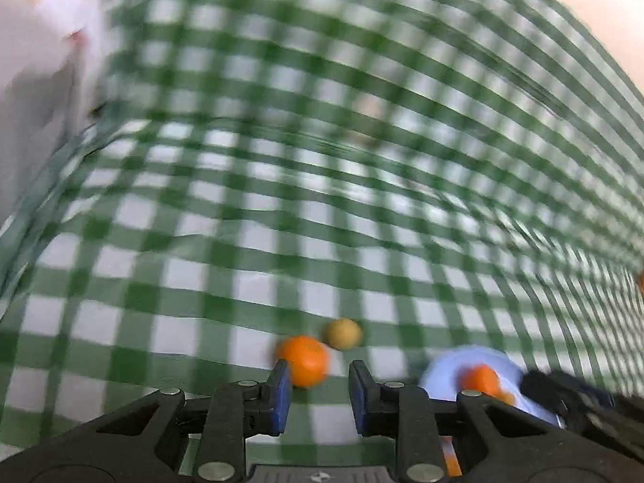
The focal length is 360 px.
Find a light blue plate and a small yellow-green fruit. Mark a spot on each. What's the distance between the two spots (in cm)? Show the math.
Light blue plate: at (440, 378), depth ≈ 29.5 cm
Small yellow-green fruit: at (344, 333), depth ≈ 28.9 cm
Gap across the image ≈ 9.6 cm
Depth gap = 29.5 − 28.9 = 0.6 cm
Total distance = √(gap across the image² + depth gap²) = √(9.6² + 0.6²) = 9.6 cm
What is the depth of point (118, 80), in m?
0.305
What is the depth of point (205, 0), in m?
0.303
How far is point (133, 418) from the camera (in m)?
0.077
